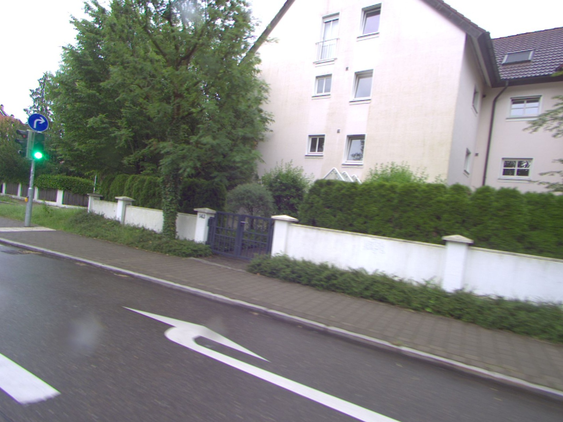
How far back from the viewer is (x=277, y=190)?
1335 cm

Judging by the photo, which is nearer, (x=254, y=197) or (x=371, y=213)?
(x=371, y=213)

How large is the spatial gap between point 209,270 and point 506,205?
247 inches

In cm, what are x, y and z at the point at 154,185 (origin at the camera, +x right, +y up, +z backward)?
(-440, 86, -1204)

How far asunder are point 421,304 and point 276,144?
1257 cm

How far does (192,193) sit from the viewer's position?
10895 millimetres

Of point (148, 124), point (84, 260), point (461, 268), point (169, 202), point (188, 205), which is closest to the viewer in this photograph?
point (461, 268)

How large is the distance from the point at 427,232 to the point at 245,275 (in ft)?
13.3

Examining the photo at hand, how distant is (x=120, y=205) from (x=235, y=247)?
16.9ft

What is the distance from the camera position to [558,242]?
6418 millimetres

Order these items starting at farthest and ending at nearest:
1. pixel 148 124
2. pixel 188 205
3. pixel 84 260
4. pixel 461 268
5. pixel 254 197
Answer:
pixel 148 124 > pixel 254 197 > pixel 188 205 > pixel 84 260 > pixel 461 268

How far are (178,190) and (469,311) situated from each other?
7.81m

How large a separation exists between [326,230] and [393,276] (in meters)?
1.82

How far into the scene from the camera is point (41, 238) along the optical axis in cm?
982

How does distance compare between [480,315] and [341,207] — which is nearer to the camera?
[480,315]

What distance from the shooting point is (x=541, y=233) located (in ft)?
21.5

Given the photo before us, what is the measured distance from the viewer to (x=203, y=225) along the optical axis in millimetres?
9964

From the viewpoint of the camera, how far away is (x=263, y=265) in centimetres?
799

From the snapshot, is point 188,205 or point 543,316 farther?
point 188,205

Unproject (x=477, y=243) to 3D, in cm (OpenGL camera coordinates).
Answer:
(392, -62, -695)

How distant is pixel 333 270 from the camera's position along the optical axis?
24.0ft

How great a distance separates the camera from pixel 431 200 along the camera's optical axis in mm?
7508

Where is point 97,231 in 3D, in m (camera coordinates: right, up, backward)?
(-6.03, -0.64, -11.37)
